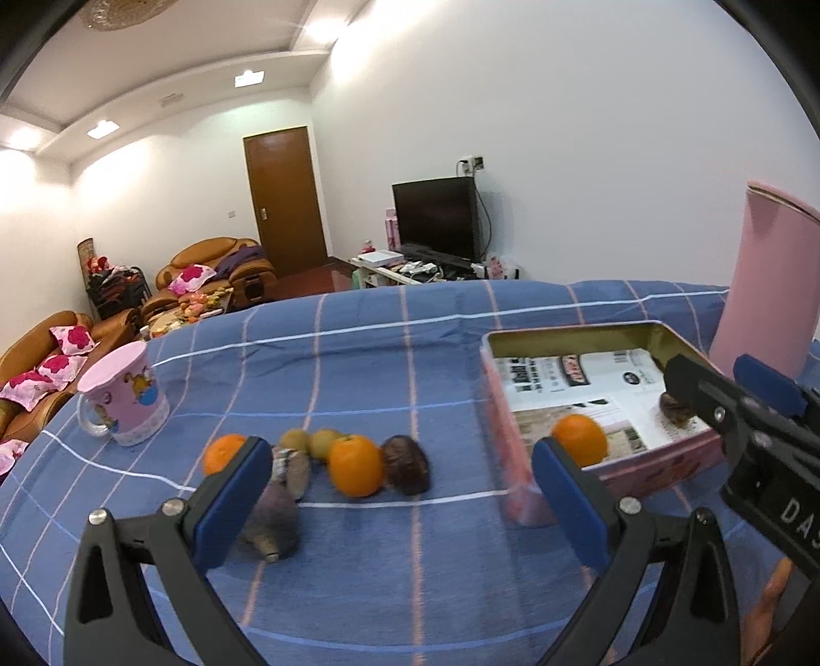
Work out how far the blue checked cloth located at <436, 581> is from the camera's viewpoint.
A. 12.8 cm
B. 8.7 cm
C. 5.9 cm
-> A. 12.8 cm
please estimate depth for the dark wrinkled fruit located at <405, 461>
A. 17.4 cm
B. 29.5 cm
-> A. 17.4 cm
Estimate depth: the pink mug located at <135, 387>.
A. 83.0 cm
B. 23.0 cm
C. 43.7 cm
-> B. 23.0 cm
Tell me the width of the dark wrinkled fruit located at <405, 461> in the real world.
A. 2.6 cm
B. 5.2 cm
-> A. 2.6 cm
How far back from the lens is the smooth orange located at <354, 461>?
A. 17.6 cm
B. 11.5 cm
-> A. 17.6 cm
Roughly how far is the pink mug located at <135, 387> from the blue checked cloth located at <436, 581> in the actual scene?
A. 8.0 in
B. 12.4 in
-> B. 12.4 in
